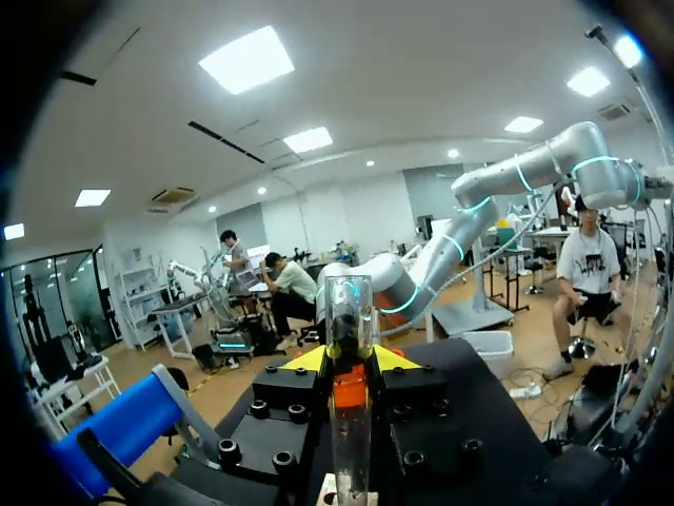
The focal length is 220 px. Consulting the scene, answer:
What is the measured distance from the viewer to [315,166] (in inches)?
146.44

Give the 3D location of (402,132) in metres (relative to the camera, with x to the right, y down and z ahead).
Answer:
(0.873, -2.108, 3.059)

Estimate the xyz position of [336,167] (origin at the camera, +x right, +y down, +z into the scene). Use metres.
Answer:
(-0.225, -1.867, 4.021)

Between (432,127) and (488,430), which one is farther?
(432,127)

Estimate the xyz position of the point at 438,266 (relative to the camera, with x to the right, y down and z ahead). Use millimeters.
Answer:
(213, 5, 498)

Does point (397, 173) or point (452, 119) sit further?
point (397, 173)

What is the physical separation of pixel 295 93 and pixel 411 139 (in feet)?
7.832

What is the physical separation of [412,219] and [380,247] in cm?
101.3

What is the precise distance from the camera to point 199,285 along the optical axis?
227.8 centimetres

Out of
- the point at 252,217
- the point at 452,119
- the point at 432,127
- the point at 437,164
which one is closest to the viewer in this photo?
the point at 452,119

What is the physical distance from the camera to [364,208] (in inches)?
202.78

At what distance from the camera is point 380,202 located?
511.7cm

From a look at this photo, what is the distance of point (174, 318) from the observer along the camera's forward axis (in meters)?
3.052

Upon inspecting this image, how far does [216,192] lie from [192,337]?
2772 mm

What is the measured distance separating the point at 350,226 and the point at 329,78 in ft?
12.394

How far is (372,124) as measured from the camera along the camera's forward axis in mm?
2691

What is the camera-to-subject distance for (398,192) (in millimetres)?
5063

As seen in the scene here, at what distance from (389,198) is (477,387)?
5.082 m

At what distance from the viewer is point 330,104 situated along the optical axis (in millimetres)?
2017

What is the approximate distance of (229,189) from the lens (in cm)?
365.2

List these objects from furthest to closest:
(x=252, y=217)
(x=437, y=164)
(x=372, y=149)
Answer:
(x=252, y=217), (x=437, y=164), (x=372, y=149)

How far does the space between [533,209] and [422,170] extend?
9.304ft

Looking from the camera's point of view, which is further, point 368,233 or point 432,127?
point 368,233
